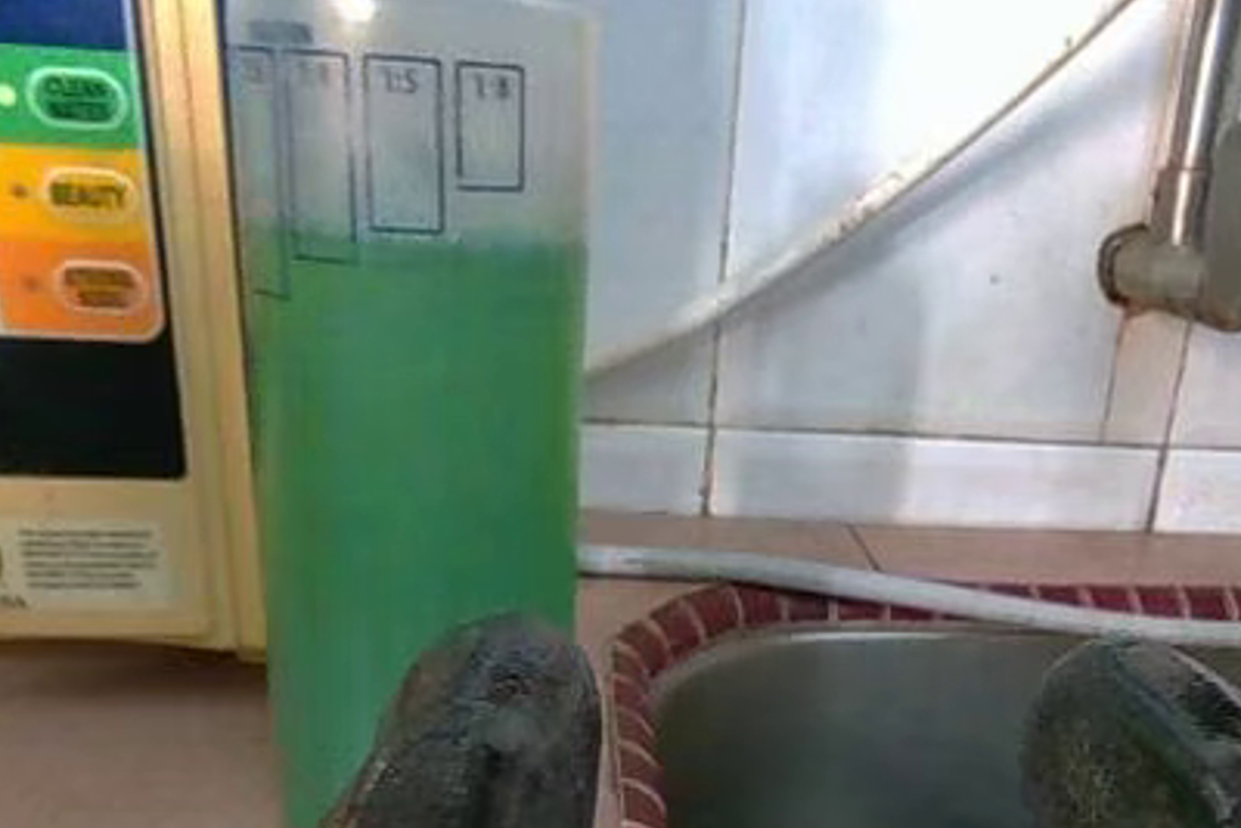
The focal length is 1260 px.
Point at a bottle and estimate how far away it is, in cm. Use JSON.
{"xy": [404, 97], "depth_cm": 18.7}
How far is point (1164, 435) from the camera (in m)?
0.510
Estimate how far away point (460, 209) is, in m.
0.194
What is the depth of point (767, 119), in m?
0.439
